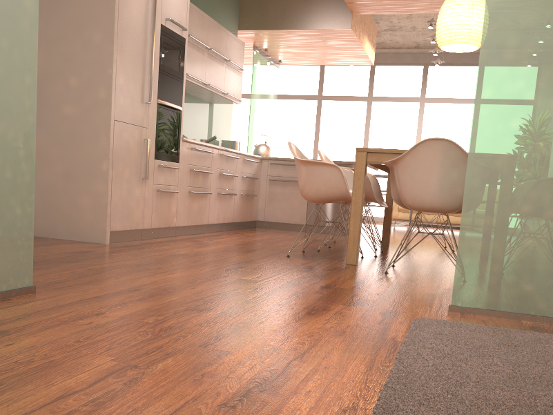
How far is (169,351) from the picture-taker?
5.53 feet

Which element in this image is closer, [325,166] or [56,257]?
[56,257]

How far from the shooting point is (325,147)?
12.8m

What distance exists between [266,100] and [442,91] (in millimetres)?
3898

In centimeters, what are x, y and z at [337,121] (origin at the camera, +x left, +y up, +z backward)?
(-123, 174, -1270)

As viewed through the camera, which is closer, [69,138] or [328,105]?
[69,138]

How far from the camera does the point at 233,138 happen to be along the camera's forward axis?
1335 cm

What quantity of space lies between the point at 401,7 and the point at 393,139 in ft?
15.9

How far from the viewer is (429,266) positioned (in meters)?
4.59

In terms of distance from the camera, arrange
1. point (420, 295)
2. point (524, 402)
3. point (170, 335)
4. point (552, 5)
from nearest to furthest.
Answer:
point (524, 402) < point (170, 335) < point (552, 5) < point (420, 295)

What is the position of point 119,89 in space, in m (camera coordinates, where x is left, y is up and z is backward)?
(1.14, 0.85, -4.51)

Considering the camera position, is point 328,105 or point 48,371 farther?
point 328,105

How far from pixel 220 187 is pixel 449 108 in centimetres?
700

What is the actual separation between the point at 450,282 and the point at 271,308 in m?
1.68

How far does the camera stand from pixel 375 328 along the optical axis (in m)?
2.21

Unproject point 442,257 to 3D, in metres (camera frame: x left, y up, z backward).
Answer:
(-1.48, -0.45, -5.47)

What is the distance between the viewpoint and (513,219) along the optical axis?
8.61 feet

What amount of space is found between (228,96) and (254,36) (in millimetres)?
1842

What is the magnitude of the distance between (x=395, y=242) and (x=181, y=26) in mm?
3384

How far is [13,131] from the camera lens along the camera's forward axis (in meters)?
2.25

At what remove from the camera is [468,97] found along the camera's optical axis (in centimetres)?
1198

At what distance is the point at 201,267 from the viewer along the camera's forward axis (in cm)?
354

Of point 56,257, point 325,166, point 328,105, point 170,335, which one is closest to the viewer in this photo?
point 170,335
